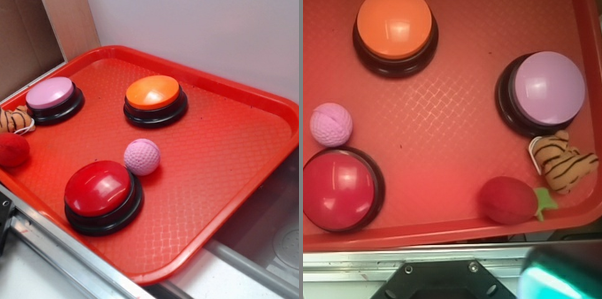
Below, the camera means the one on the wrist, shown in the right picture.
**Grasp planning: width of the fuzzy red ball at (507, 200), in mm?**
57 millimetres

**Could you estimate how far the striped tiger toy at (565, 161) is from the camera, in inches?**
10.5 inches

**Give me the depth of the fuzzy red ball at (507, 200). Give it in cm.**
27.2 centimetres

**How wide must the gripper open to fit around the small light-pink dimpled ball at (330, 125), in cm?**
3.8 centimetres

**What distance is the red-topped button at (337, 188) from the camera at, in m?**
0.262 metres

